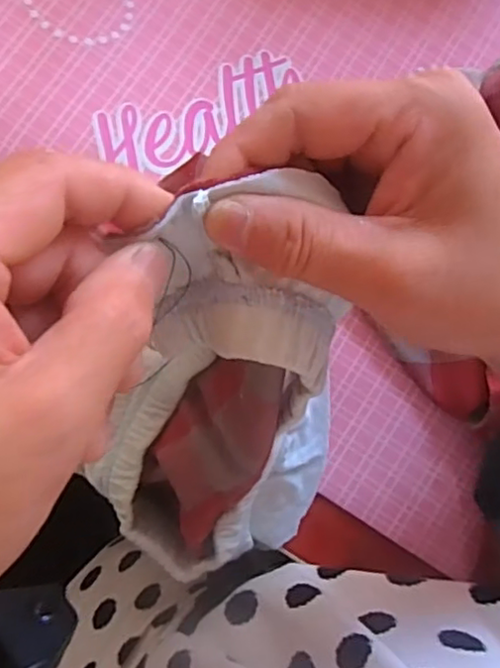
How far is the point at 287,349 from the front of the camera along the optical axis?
0.617 ft

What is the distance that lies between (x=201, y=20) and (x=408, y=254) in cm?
24.3

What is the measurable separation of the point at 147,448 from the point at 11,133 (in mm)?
179

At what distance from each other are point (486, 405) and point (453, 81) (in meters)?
0.20

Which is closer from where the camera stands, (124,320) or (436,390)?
(124,320)

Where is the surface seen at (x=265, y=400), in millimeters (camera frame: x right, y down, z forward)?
(6, 25, 247)

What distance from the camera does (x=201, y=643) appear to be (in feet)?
0.93

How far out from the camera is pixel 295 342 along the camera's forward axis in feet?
0.63

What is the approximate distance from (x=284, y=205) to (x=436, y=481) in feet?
0.74

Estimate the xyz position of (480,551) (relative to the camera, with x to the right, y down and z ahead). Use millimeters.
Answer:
(119, 110, 340)

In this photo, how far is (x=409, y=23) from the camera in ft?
1.15

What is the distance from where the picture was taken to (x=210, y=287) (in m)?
0.20

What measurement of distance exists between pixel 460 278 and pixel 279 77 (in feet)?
0.72

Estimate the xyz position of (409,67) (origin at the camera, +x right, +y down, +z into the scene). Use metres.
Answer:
(0.093, -0.155, 0.350)

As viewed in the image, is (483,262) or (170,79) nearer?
(483,262)

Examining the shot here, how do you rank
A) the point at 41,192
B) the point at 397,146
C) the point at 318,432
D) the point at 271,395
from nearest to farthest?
the point at 41,192, the point at 397,146, the point at 271,395, the point at 318,432

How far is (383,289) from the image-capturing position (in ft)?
0.54

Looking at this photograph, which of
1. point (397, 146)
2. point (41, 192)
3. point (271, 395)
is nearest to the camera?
point (41, 192)

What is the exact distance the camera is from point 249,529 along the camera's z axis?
1.074ft

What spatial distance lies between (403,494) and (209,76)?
0.25 metres

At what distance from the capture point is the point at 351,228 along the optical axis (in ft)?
0.56

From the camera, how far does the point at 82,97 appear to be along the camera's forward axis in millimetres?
325

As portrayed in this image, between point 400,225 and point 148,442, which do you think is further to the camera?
point 148,442
